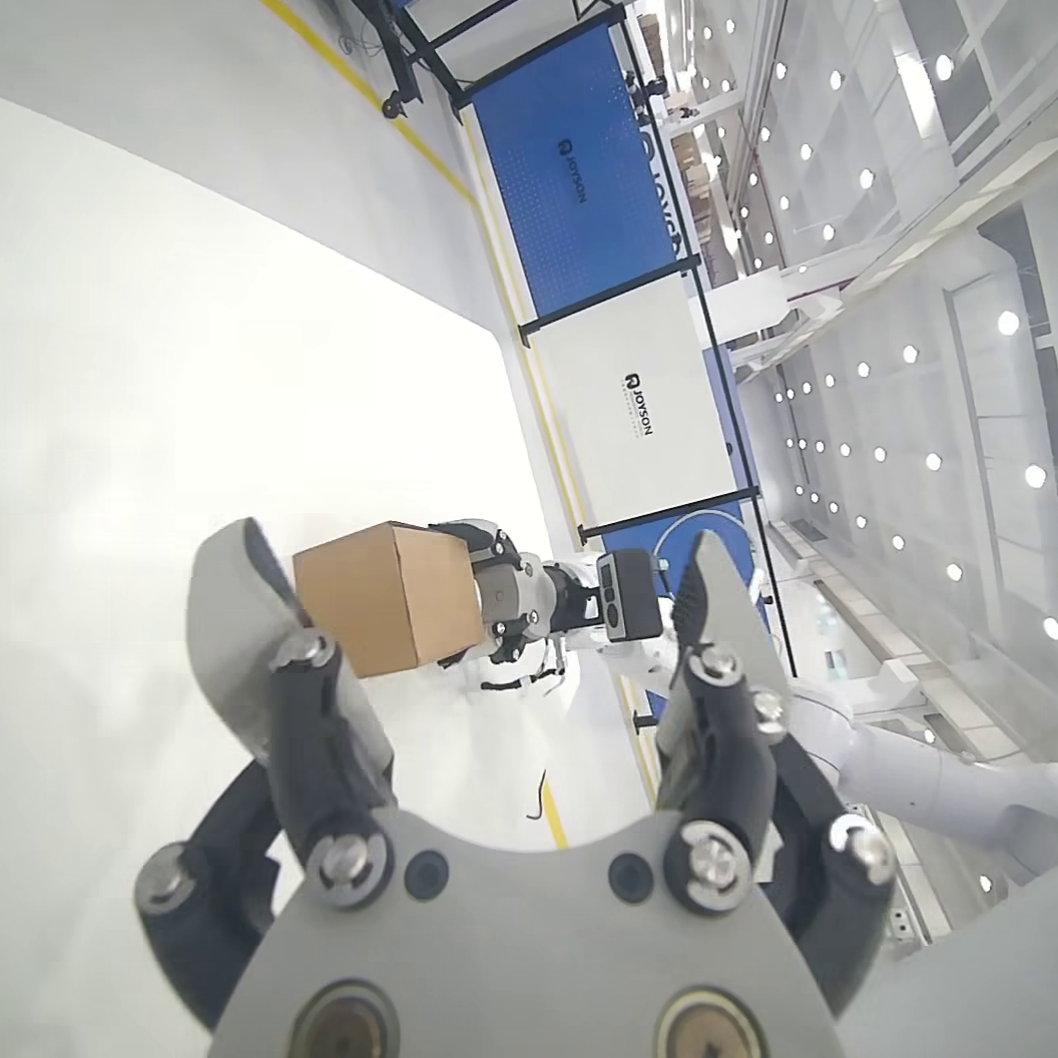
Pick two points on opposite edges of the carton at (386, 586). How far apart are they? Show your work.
Real span ≈ 8.4 cm
Opposite edges: (367, 528), (414, 668)
Span in pixels = √((414 − 367)² + (668 − 528)²) = 148 px
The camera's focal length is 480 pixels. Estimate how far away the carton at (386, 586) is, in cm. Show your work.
Depth = focal length × real span ÷ span in pixels = 480 × 8.4 ÷ 148 = 27.2 cm
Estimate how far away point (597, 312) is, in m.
2.858
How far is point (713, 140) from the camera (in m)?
5.377
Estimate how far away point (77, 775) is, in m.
0.169
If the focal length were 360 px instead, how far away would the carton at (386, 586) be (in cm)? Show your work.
Depth = focal length × real span ÷ span in pixels = 360 × 8.4 ÷ 148 = 20.4 cm
